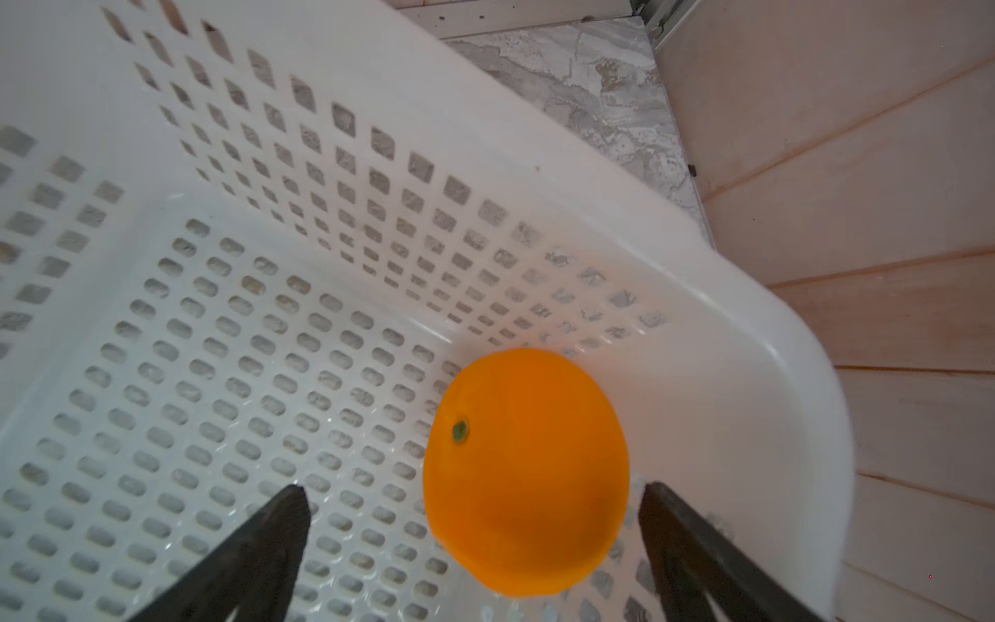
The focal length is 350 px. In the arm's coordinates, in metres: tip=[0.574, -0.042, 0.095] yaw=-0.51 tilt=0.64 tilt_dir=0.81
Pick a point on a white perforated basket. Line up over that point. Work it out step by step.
White perforated basket: at (754, 322)
Where the gripper would land: (451, 442)
Offset right in the picture: about 0.067 m
Offset up in the picture: about 0.046 m
Picture right, in the arm's axes = (cos(yaw), sin(yaw)) = (cos(-0.51), sin(-0.51)) = (0.873, -0.488)
Picture up, in the arm's axes = (-sin(yaw), cos(yaw)) = (0.488, 0.873)
Move = offset right * picture right + offset up * picture up = 0.067 * (0.873, -0.488) + 0.046 * (0.488, 0.873) = (0.081, 0.007) m
Goal = tip + move = (0.574, -0.042) + (0.081, 0.007) = (0.655, -0.035) m
Distance to move = sqrt(0.081^2 + 0.007^2) = 0.081 m
Lined up to begin with (within 0.02 m)? 0.081 >= 0.02, so no
